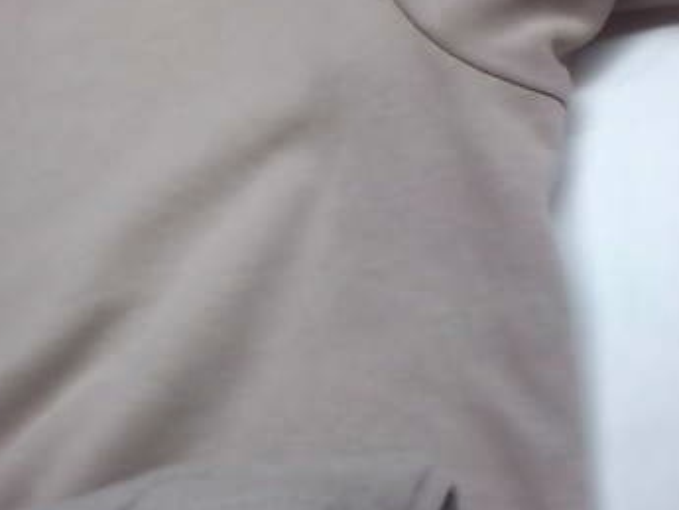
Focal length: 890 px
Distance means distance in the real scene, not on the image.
[request] Measure the straight-line distance from the point at <280, 371> to the point at <449, 351>.
[reply] 41 millimetres
[request] How far off is the point at <447, 211> from whoever took this picture?
[reply] 208 millimetres
[request] What's the camera depth reading for the point at <280, 371>?
[reply] 212 millimetres
[request] Tell me the distance between the camera and the point at <561, 195>.
[reply] 197 millimetres
[request] Quick one: depth of the point at <449, 351>?
[reply] 199 millimetres
[request] Compute the depth of the point at <489, 388> in camera coordinates.
[reply] 193 millimetres
